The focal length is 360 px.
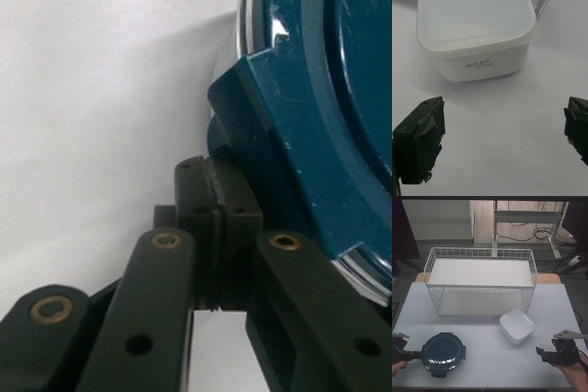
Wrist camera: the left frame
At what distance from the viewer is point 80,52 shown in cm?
13.3

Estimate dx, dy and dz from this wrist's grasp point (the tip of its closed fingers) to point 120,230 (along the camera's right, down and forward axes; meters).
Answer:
(-0.028, 0.017, 0.021)

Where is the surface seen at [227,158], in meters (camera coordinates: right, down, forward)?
(0.010, -0.012, 0.115)

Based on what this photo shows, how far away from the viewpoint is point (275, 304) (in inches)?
2.67

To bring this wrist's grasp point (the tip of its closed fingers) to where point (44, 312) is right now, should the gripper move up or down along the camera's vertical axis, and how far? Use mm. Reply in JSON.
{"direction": "down", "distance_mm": 24}

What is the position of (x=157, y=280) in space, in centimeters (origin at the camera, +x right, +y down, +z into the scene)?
(-0.7, 1.6, 6.6)

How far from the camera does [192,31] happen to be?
15.2 cm

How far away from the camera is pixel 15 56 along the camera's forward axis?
0.124 m

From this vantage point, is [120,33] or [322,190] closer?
[322,190]

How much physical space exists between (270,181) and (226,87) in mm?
28

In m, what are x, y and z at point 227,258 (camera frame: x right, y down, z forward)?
(0.007, 0.015, 0.085)

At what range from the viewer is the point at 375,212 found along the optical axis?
94 millimetres

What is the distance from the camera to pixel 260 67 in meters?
0.087

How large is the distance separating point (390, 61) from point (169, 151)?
7.9cm

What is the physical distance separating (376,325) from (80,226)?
0.319ft

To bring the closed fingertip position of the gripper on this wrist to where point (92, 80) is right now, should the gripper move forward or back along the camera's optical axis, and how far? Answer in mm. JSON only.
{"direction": "forward", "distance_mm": 25}

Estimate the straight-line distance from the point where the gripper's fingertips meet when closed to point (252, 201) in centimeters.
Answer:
2.5

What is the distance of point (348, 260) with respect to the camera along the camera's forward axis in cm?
9.1

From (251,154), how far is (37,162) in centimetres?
7.5

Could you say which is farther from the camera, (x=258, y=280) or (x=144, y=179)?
(x=144, y=179)

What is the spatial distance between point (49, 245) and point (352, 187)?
96 millimetres

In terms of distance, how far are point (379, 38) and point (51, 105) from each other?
0.106 meters

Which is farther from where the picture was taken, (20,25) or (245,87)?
(20,25)

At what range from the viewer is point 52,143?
12.5 centimetres

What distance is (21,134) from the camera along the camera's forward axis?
0.121 metres
